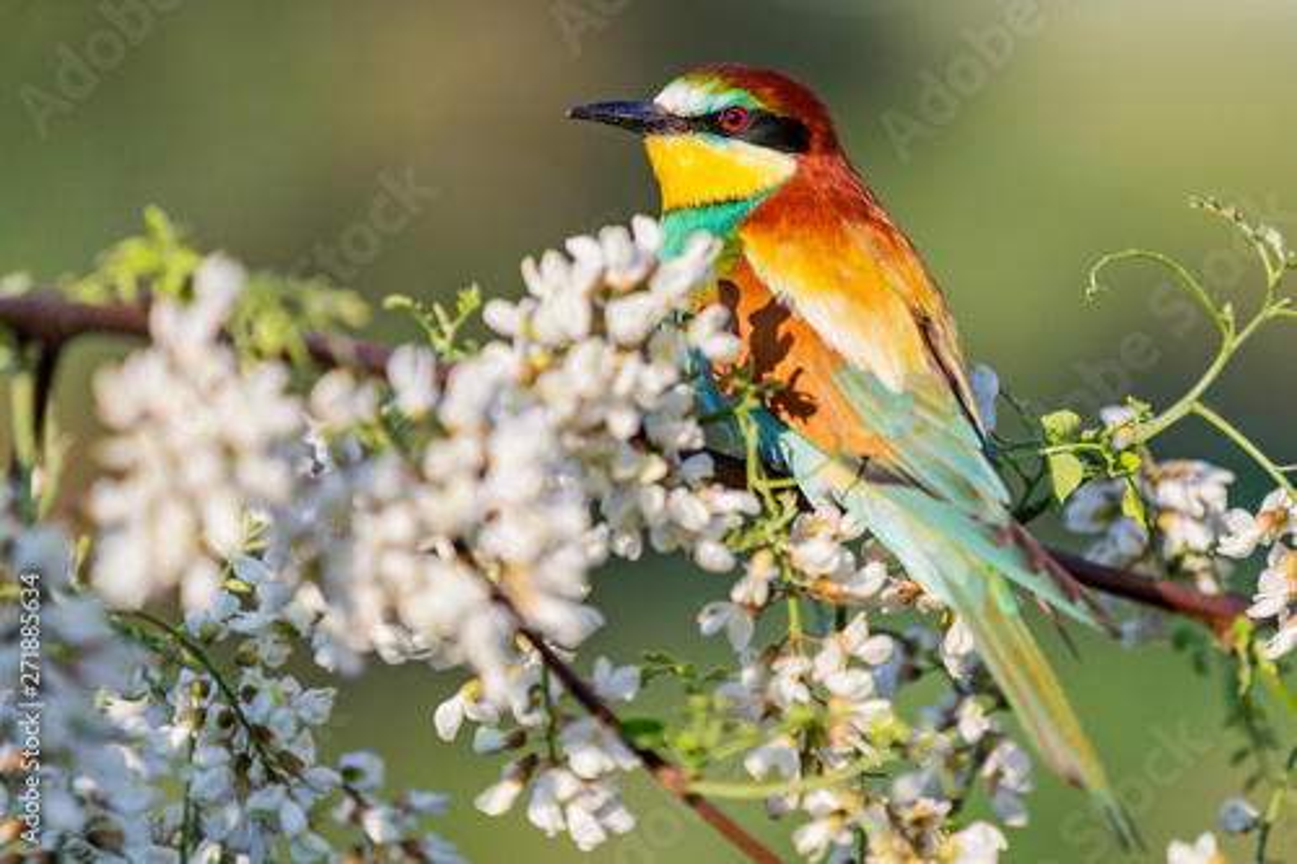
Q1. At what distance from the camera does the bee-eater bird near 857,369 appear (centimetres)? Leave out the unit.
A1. 54.7

